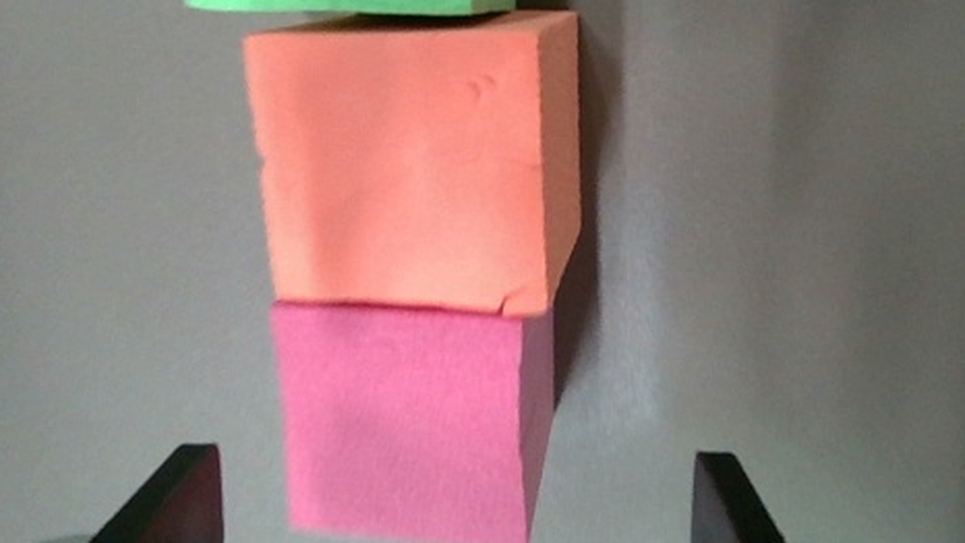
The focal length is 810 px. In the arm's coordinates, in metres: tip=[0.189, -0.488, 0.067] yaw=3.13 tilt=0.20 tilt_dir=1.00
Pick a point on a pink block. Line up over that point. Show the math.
Pink block: at (417, 409)
Spot straight below the gripper: (470, 451)
Offset right in the image: about -0.011 m
Offset up in the image: about 0.010 m
Image right, in the arm's axes = (cos(yaw), sin(yaw)) = (cos(3.13), sin(3.13)) = (-1.000, 0.012)
Image up, in the arm's axes = (-sin(yaw), cos(yaw)) = (-0.012, -1.000)
Move = offset right * image right + offset up * image up = -0.011 * (-1.000, 0.012) + 0.010 * (-0.012, -1.000) = (0.011, -0.010) m
New position = tip + move = (0.189, -0.488) + (0.011, -0.010) = (0.200, -0.498) m
Length of the move = sqrt(0.011^2 + (-0.010)^2) = 0.015 m
Lined up to begin with (within 0.02 m)? 0.015 < 0.02, so yes
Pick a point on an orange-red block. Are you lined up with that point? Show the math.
Orange-red block: at (417, 139)
Spot straight below the gripper: (470, 451)
Offset right in the image: about -0.008 m
Offset up in the image: about 0.070 m
Image right, in the arm's axes = (cos(yaw), sin(yaw)) = (cos(3.13), sin(3.13)) = (-1.000, 0.012)
Image up, in the arm's axes = (-sin(yaw), cos(yaw)) = (-0.012, -1.000)
Move = offset right * image right + offset up * image up = -0.008 * (-1.000, 0.012) + 0.070 * (-0.012, -1.000) = (0.007, -0.070) m
New position = tip + move = (0.189, -0.488) + (0.007, -0.070) = (0.196, -0.558) m
Length of the move = sqrt(0.007^2 + (-0.070)^2) = 0.070 m
Lined up (within 0.02 m)? 0.070 >= 0.02, so no
